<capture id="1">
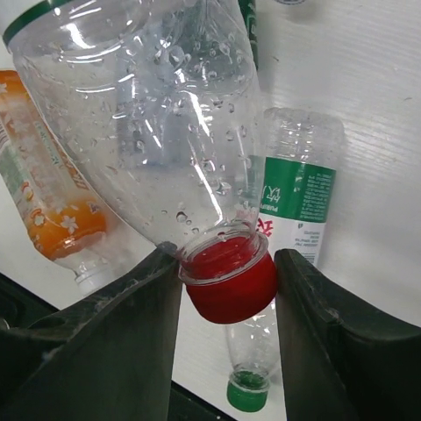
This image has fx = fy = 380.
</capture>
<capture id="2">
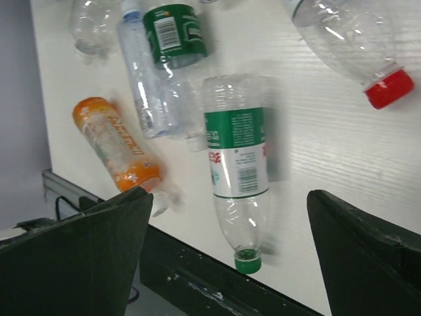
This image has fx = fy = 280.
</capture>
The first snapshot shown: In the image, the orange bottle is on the left.
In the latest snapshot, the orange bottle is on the left.
